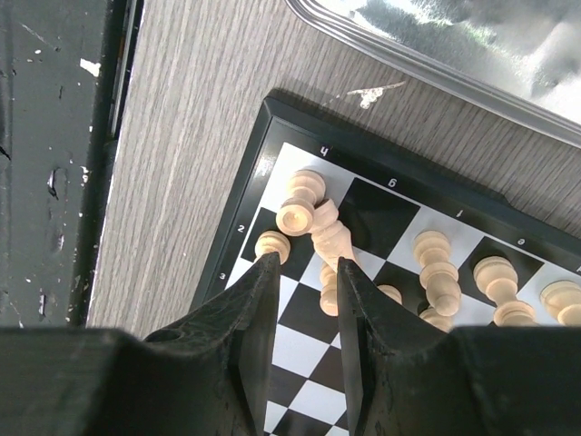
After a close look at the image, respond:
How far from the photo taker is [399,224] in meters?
0.171

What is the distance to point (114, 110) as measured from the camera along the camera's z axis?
7.45 inches

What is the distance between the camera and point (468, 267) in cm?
17.5

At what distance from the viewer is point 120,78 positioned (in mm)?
181

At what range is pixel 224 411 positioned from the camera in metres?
0.065

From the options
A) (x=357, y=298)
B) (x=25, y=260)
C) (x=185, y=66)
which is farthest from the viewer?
(x=25, y=260)

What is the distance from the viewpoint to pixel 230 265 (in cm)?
19.9

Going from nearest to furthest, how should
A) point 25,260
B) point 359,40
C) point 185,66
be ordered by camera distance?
point 359,40 < point 185,66 < point 25,260

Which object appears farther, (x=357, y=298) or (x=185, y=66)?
(x=185, y=66)

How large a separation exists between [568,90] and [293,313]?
0.159 metres

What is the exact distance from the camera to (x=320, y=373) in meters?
0.226

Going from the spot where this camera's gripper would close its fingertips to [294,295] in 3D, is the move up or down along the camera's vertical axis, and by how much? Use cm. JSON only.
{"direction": "down", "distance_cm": 2.2}

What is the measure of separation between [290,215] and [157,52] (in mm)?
93

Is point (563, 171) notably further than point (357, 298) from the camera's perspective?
Yes

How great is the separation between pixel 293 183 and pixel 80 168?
0.116 metres

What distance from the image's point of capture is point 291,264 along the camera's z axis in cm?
19.2

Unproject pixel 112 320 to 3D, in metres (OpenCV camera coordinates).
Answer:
(-0.114, 0.065, 0.257)

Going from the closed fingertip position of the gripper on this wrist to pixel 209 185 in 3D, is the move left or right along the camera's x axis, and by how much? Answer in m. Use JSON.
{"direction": "left", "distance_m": 0.046}

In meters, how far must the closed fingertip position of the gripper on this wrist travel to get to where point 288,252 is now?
0.034

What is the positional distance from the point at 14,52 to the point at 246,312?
0.562 feet

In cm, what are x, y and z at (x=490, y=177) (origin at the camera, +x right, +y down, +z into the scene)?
(9.0, -1.8, 17.0)

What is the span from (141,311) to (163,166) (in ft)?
0.337

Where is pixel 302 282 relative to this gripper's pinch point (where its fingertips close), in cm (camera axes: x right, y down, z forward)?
(0.0, 1.5, 4.7)

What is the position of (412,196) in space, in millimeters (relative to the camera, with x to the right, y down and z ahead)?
(52, -9, 164)

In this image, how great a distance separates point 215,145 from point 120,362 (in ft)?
0.517

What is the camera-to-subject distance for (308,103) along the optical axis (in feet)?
0.553

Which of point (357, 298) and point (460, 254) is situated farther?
point (460, 254)
